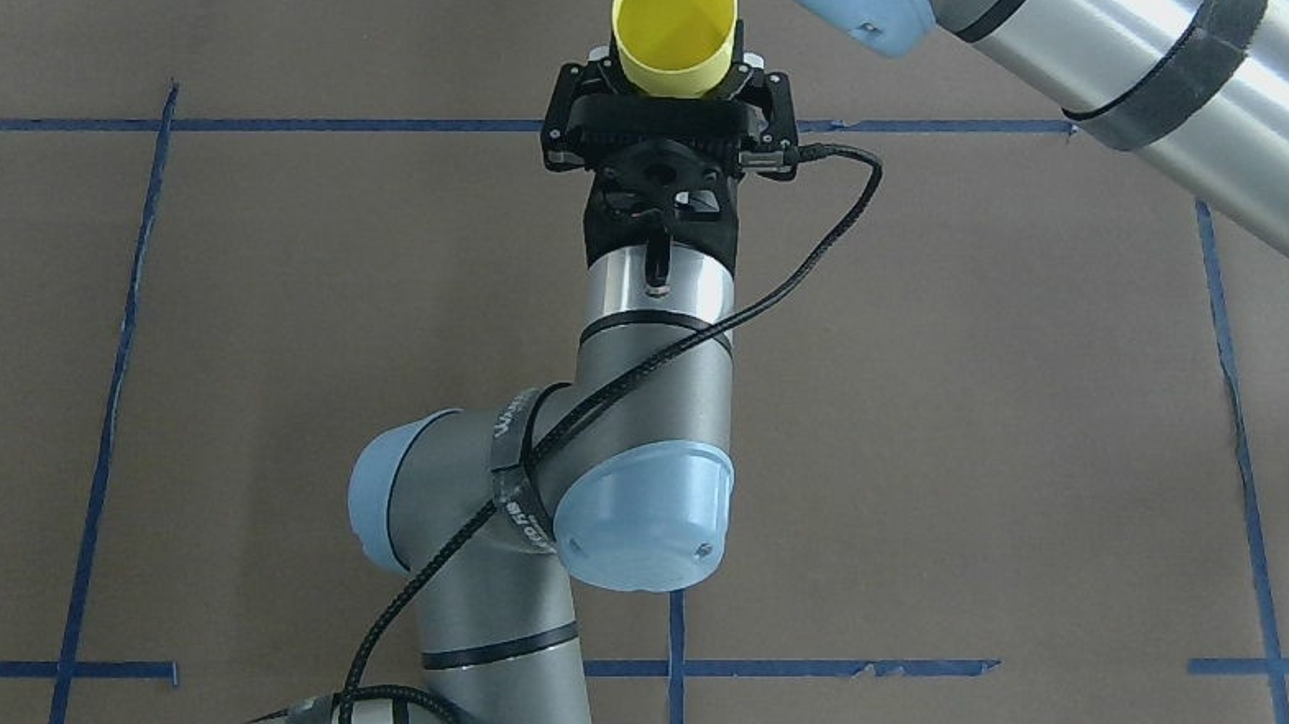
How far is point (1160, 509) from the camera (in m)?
0.796
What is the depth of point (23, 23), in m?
0.930
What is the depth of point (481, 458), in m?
0.532
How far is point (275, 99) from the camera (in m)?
0.901
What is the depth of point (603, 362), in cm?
52.6
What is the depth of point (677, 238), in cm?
54.9
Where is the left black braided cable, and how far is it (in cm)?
(370, 619), 76.4 cm
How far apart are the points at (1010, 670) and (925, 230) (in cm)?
31.5
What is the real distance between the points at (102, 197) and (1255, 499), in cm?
86.9
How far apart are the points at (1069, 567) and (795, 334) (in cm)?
24.7
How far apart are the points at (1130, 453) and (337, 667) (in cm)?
56.2
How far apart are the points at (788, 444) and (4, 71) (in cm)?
68.2
